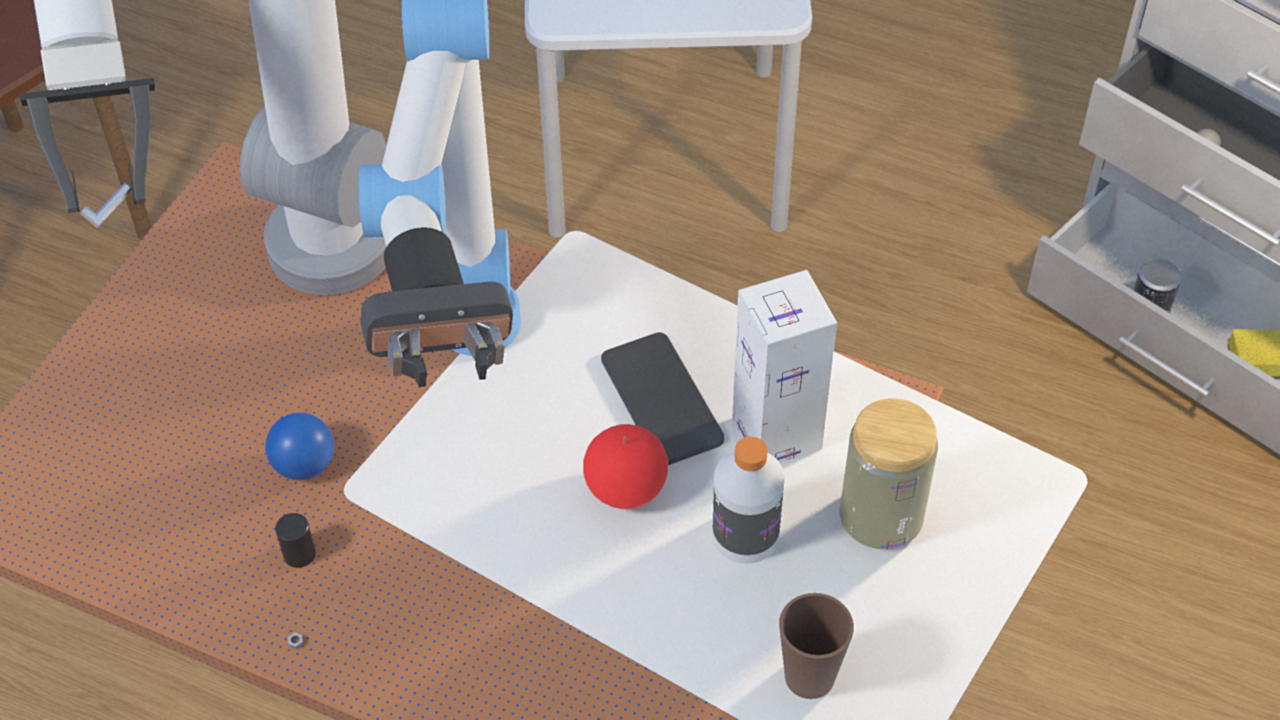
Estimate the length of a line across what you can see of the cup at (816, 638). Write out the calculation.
Physical size: about 9.8 cm
Opposite edges: (816, 593), (816, 698)
Size in the image = 698 - 593 = 105 px
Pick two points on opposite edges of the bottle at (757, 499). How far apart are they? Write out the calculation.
Physical size: about 6.3 cm
Opposite edges: (713, 498), (782, 501)
Size in the image = sqrt((782 - 713)^2 + (501 - 498)^2) = 69 px
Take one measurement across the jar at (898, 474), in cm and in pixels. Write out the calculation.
Physical size: about 7.9 cm
Opposite edges: (845, 467), (931, 479)
Size in the image = sqrt((931 - 845)^2 + (479 - 467)^2) = 87 px
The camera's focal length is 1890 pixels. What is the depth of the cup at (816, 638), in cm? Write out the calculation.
Distance = focal length * physical size / size in the image = 1890 * 9.8 / 105 = 176.4 cm
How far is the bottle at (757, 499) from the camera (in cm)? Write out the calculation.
Distance = focal length * physical size / size in the image = 1890 * 6.3 / 69 = 172.6 cm
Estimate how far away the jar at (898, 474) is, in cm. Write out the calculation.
Distance = focal length * physical size / size in the image = 1890 * 7.9 / 87 = 171.6 cm
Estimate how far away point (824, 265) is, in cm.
318.0
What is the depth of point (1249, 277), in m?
3.04
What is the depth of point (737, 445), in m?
1.71
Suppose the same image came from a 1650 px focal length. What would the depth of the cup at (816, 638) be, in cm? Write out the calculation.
Distance = focal length * physical size / size in the image = 1650 * 9.8 / 105 = 154.0 cm
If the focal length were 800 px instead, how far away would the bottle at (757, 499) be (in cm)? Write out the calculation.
Distance = focal length * physical size / size in the image = 800 * 6.3 / 69 = 73.0 cm
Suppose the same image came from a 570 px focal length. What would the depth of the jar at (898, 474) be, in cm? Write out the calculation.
Distance = focal length * physical size / size in the image = 570 * 7.9 / 87 = 51.8 cm
